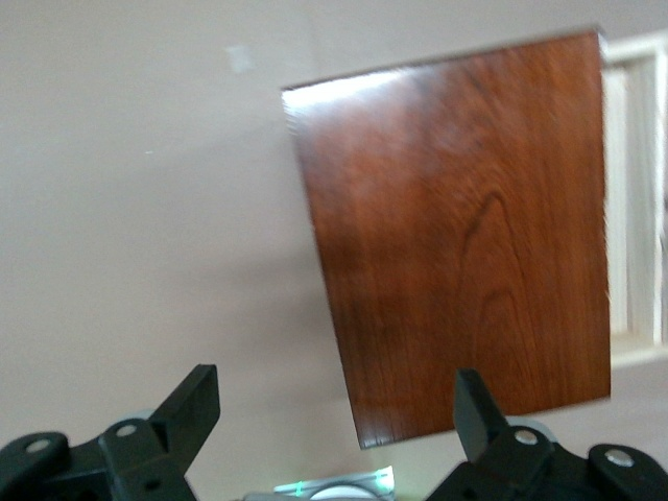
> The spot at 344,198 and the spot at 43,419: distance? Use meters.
0.601 meters
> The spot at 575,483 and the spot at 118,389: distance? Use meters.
0.650 meters
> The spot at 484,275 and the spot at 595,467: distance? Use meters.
0.279 meters
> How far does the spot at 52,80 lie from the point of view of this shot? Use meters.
0.495 meters
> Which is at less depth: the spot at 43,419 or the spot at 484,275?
The spot at 484,275
